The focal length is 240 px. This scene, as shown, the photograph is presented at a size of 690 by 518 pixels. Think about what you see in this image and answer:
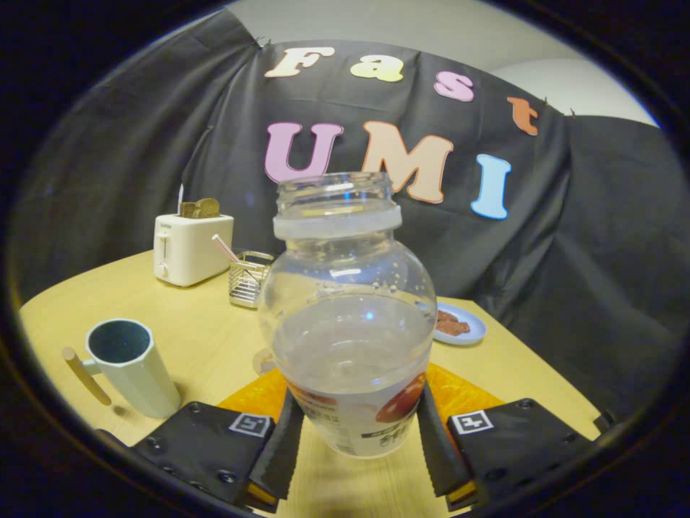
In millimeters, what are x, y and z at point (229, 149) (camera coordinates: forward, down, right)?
(802, -528, -492)

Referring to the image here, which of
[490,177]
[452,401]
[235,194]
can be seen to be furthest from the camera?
[235,194]

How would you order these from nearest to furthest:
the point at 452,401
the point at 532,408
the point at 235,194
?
the point at 532,408, the point at 452,401, the point at 235,194

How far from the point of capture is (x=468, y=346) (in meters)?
0.380

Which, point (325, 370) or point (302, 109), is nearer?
point (325, 370)

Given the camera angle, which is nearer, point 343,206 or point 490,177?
point 343,206

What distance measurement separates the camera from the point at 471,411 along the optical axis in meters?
0.067

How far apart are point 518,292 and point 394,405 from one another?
90.0cm

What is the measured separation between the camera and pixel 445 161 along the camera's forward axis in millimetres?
736

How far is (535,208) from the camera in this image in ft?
2.178

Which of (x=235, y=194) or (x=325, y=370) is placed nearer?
(x=325, y=370)

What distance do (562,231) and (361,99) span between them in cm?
100.7

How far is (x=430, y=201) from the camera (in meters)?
0.762

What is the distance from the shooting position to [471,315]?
48.8cm

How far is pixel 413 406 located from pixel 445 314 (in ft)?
1.491

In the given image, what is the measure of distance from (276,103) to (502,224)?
1.074m

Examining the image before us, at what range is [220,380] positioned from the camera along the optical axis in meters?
0.212

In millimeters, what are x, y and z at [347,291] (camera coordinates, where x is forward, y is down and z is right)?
(71, 11, 1)

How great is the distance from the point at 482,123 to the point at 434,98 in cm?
23.1

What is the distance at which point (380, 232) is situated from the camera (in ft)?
0.246

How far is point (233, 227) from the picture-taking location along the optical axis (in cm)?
85.5

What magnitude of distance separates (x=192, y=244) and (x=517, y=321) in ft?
3.717

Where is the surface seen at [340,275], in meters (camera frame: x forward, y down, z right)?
(0.073, 0.006, -0.001)
